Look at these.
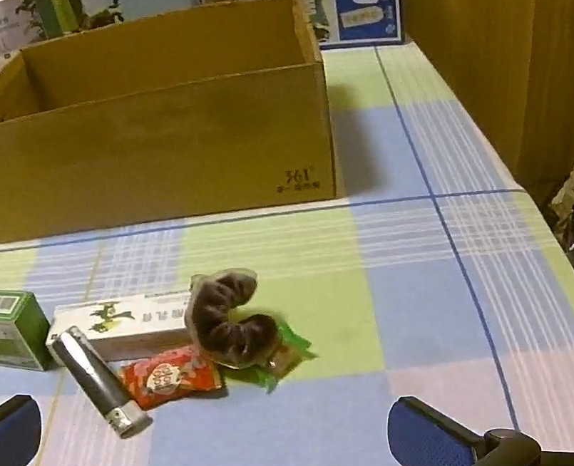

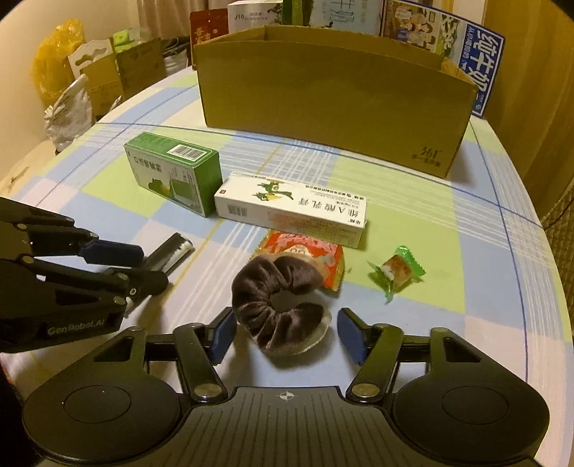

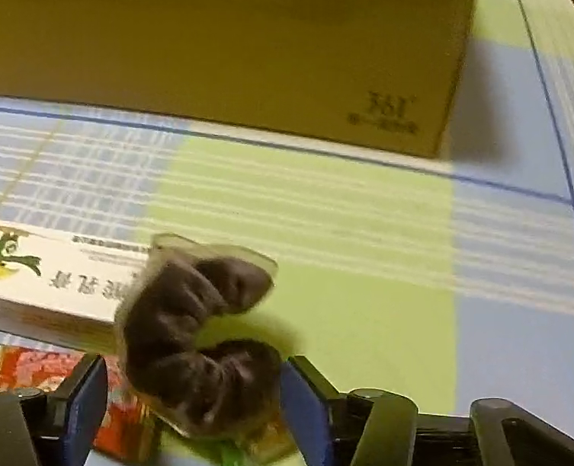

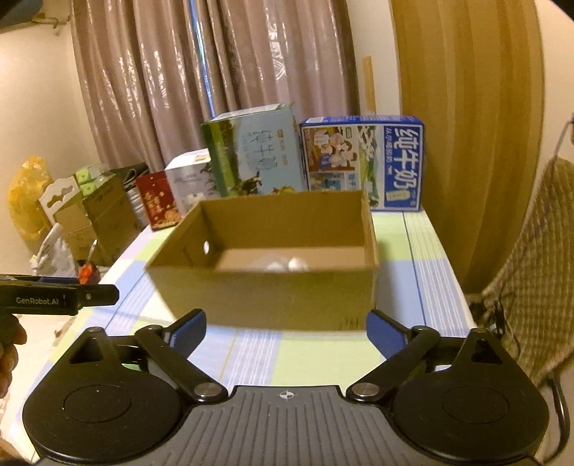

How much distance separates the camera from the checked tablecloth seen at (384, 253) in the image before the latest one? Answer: 26.0 cm
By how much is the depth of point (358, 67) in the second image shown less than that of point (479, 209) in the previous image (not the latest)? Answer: 6.1 cm
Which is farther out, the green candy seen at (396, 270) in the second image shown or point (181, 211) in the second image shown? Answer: point (181, 211) in the second image shown
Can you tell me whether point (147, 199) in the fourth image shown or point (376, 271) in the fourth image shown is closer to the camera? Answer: point (376, 271) in the fourth image shown
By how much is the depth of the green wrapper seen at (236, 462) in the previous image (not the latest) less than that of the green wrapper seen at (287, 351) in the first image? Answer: 15.8 cm
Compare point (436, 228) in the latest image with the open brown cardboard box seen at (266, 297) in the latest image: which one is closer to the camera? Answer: the open brown cardboard box seen at (266, 297) in the latest image
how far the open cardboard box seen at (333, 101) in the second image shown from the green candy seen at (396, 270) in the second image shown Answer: 20.1 cm
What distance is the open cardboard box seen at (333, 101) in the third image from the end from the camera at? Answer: 26.8 cm
